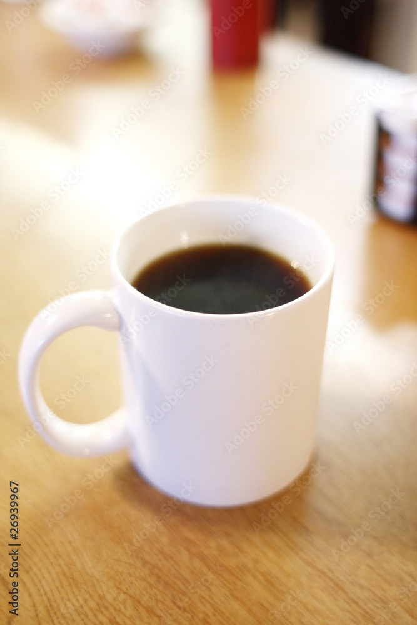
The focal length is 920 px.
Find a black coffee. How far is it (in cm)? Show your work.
Location: (221, 280)
Edge pixels: (135, 279), (309, 282)
Size in the image = √((309 − 135)² + (282 − 279)²) = 174 px
True size ≈ 7.1 cm
Depth = focal length × true size / size in the image = 920 × 7.1 / 174 = 37.5 cm
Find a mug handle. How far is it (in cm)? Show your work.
Location: (30, 377)
Edge pixels: (64, 298), (76, 454)
Size in the image = √((76 − 64)² + (454 − 298)²) = 156 px
True size ≈ 5.6 cm
Depth = focal length × true size / size in the image = 920 × 5.6 / 156 = 33.0 cm
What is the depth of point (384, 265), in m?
0.495
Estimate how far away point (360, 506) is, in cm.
35.7
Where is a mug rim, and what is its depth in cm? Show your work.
Location: (230, 315)
Edge pixels: (110, 263), (335, 252)
Size in the image = √((335 − 110)² + (263 − 252)²) = 225 px
True size ≈ 8.2 cm
Depth = focal length × true size / size in the image = 920 × 8.2 / 225 = 33.5 cm
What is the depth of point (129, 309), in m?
0.323
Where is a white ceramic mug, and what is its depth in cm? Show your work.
Location: (202, 361)
Edge pixels: (149, 481), (272, 206)
Size in the image = √((272 − 149)² + (481 − 206)²) = 301 px
True size ≈ 11.0 cm
Depth = focal length × true size / size in the image = 920 × 11.0 / 301 = 33.6 cm
